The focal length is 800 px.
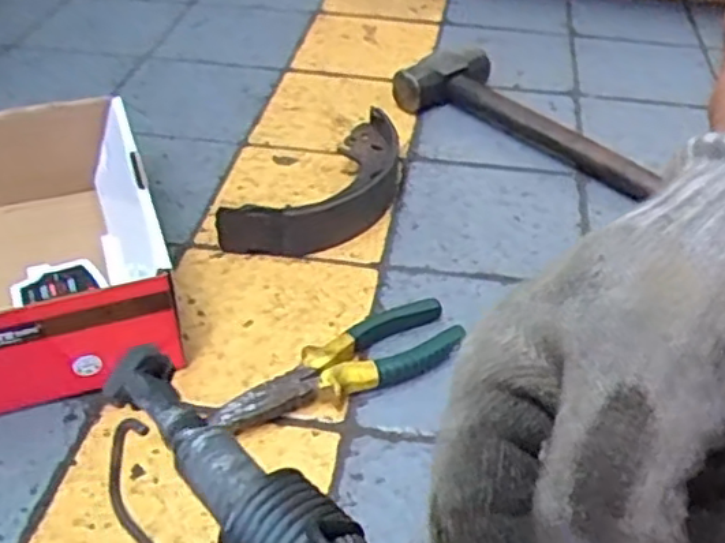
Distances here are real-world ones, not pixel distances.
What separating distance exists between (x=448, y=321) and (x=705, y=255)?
1.244 ft

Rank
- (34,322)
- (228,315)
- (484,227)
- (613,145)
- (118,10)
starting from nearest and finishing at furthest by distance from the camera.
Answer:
(34,322) < (228,315) < (484,227) < (613,145) < (118,10)

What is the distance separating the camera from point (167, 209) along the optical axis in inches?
25.66

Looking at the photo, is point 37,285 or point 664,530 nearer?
point 664,530

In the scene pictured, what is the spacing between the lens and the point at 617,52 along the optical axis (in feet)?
2.89

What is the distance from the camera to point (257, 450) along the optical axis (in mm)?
466

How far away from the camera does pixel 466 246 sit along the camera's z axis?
0.62 m

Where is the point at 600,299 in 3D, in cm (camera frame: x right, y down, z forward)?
(5.3, 0.6, 17.8)

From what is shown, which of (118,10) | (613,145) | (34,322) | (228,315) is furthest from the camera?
(118,10)

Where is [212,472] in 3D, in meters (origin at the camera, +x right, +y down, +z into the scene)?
(-0.031, 0.041, 0.167)

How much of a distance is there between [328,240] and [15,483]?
26.9 centimetres

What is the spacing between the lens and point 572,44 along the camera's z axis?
895 mm

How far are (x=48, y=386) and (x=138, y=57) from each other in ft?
1.51

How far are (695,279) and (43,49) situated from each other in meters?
0.81

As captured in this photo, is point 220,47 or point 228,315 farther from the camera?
point 220,47

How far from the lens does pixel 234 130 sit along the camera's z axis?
2.437ft

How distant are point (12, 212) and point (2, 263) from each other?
1.81 inches

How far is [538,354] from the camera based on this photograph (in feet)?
0.63

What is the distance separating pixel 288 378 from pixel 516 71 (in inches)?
19.06

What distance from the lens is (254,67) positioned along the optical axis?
831 millimetres

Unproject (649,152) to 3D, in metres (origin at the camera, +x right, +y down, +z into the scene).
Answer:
(0.253, -0.106, 0.700)

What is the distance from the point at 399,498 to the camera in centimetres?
44.2
